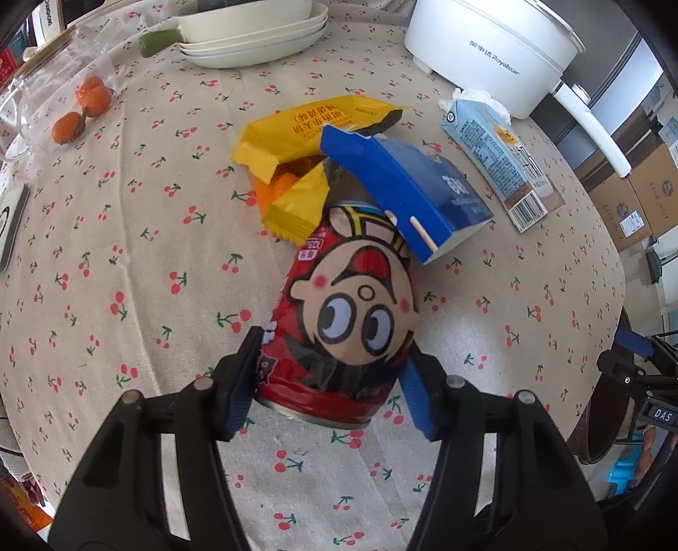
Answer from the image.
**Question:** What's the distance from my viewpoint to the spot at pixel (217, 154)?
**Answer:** 161 mm

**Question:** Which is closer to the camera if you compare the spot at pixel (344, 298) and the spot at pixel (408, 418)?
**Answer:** the spot at pixel (344, 298)

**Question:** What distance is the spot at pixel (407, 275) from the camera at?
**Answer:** 96 mm

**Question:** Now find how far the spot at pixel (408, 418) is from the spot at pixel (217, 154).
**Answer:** 208 mm

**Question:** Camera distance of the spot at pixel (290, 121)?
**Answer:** 137 mm

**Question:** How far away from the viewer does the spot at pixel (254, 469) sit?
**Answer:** 101 mm

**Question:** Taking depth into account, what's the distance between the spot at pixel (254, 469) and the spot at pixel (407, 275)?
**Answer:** 123 mm

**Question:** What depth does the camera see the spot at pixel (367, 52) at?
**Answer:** 243 mm

